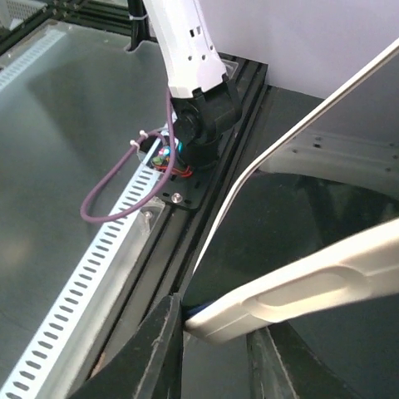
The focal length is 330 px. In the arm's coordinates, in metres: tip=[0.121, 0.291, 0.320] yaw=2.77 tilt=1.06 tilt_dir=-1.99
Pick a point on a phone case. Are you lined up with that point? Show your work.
Phone case: at (334, 266)
Going straight down, the gripper lands at: (190, 395)
Error right in the picture ~ 0.013 m
Error up in the picture ~ -0.007 m (as if seen from straight overhead; perspective puts the point's pixel above the landing spot)
Picture right, in the arm's axes = (cos(yaw), sin(yaw)) = (cos(2.77), sin(2.77)) = (-0.932, 0.363)
Picture up, in the arm's axes = (-sin(yaw), cos(yaw)) = (-0.363, -0.932)
Move = error right * picture right + error up * picture up = 0.013 * (-0.932, 0.363) + (-0.007) * (-0.363, -0.932) = (-0.010, 0.011) m
Target = tip + move = (0.121, 0.291) + (-0.010, 0.011) = (0.111, 0.302) m
Distance to move = sqrt((-0.010)**2 + 0.011**2) = 0.015 m
Lined up (within 0.02 m)? 0.015 < 0.02, so yes
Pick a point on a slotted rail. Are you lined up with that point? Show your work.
Slotted rail: at (85, 283)
Going straight down, the gripper lands at: (190, 395)
Error right in the picture ~ -0.142 m
Error up in the picture ~ 0.124 m
Picture right, in the arm's axes = (cos(yaw), sin(yaw)) = (cos(2.77), sin(2.77)) = (-0.932, 0.363)
Picture up, in the arm's axes = (-sin(yaw), cos(yaw)) = (-0.363, -0.932)
Move = error right * picture right + error up * picture up = -0.142 * (-0.932, 0.363) + 0.124 * (-0.363, -0.932) = (0.087, -0.167) m
Target = tip + move = (0.121, 0.291) + (0.087, -0.167) = (0.208, 0.124) m
Distance to move = sqrt(0.087**2 + (-0.167)**2) = 0.188 m
Lined up (within 0.02 m)? 0.188 >= 0.02, so no
